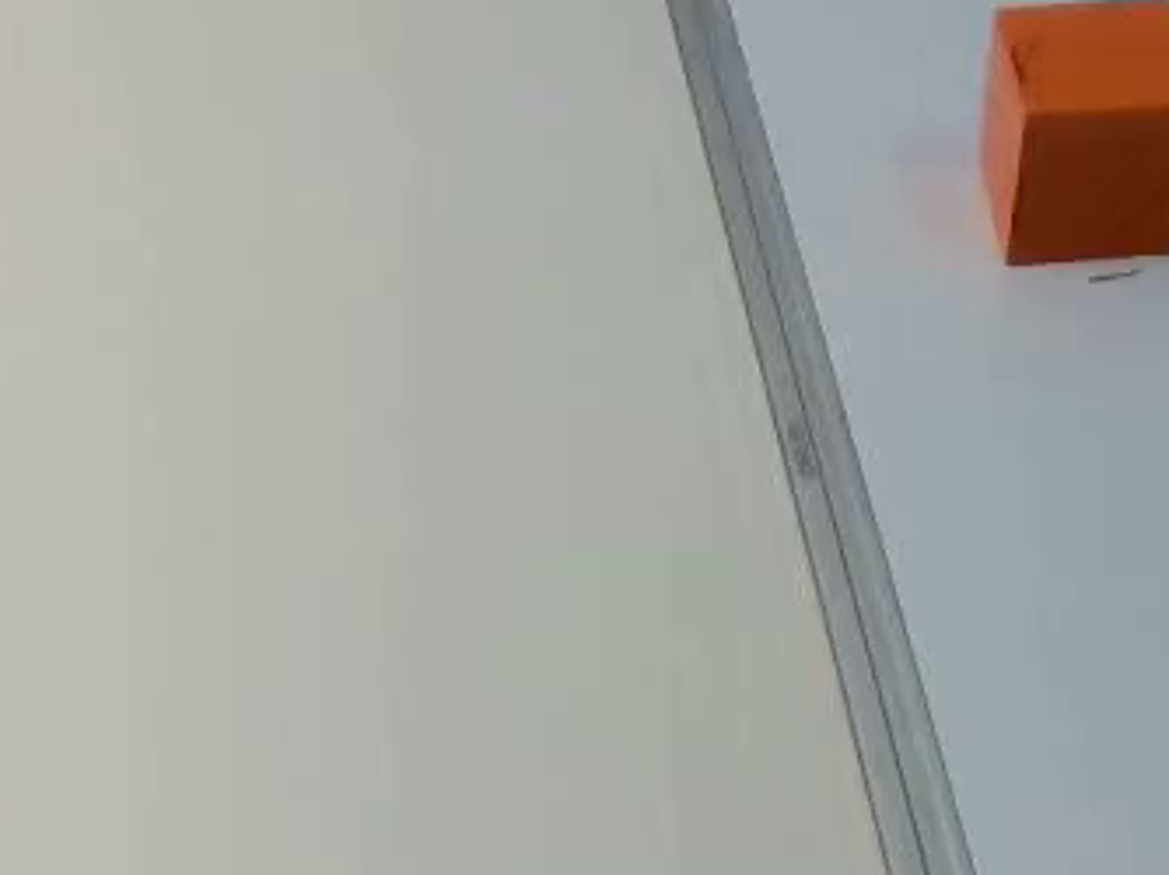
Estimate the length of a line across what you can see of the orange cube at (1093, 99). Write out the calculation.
Real size ≈ 6.8 cm
Opposite edges: (1087, 5), (1105, 256)
Apparent size = √((1105 − 1087)² + (256 − 5)²) = 252 px
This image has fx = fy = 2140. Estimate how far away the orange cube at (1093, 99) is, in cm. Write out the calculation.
Depth = focal length × real size ÷ apparent size = 2140 × 6.8 ÷ 252 = 57.7 cm
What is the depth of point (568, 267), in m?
0.62
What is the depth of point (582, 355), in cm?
59.1
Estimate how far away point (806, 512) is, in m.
0.55
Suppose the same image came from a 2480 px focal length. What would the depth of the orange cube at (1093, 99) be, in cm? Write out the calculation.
Depth = focal length × real size ÷ apparent size = 2480 × 6.8 ÷ 252 = 66.9 cm
